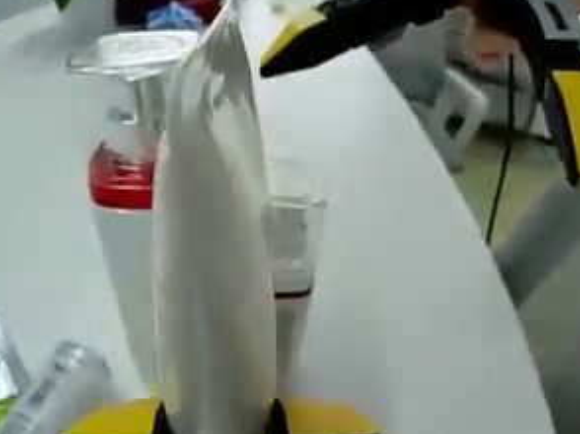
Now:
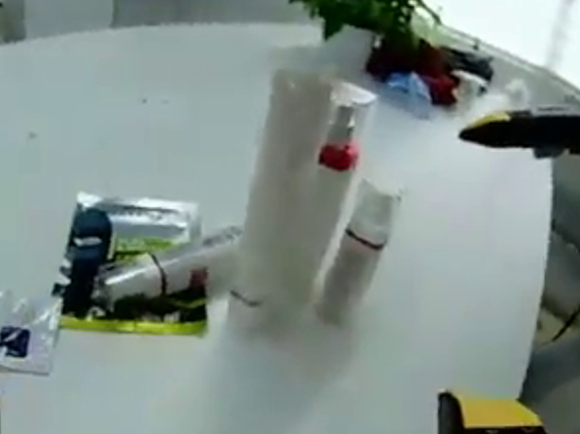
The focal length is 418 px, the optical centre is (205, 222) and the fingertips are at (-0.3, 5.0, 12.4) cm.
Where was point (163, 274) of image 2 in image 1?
out of view
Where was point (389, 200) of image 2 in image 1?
[298, 214]
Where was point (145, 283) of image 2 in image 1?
out of view
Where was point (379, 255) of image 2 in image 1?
[308, 300]
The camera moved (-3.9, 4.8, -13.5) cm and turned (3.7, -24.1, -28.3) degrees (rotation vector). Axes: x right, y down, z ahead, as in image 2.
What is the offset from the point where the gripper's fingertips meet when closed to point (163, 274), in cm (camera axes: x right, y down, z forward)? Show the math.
Match in image 1: out of view, so can't triangulate
Estimated depth ≈ 29.4 cm
Right of the camera = (x − centre x) × depth ÷ focal length = (163 − 205) × 29.4 ÷ 418 = -3.0 cm
Down from the camera = (y − centre y) × depth ÷ focal length = (274 − 222) × 29.4 ÷ 418 = 3.7 cm
From the fingertips = (right, down, depth) − fingertips = (-3.0, 3.7, 29.4) − (-0.3, 5.0, 12.4) = (-2.7, -1.3, 17.0) cm
Between the fingers? no
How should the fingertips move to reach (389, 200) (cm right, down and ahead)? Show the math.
Match in image 1: (298, 214)
Lens distortion: noticeable, but triangulation still works here
With the camera's turn undone = (298, 214) rotated by (-3.7, 24.1, 28.3) degrees = (491, 346)
Disparity in y = 346 − 200 = 146 px
Pixels from centre = 346 − 222 = 124 px
Depth = (focal length × move down − pixels from centre × move ahead) ÷ disparity = (418 × 4.8 − 124 × (-13.5)) ÷ 146 = (2006.4 − (-1674)) ÷ 146 = 3680.4 ÷ 146 = 25.2 cm
Right of the camera ≈ 11.9 cm
Down from the camera ≈ -1.4 cm
From the fingertips = (right, down, depth) − fingertips = (11.9, -1.4, 25.2) − (-0.3, 5.0, 12.4) = (12.2, -6.4, 12.8) cm
Between the fingers? no
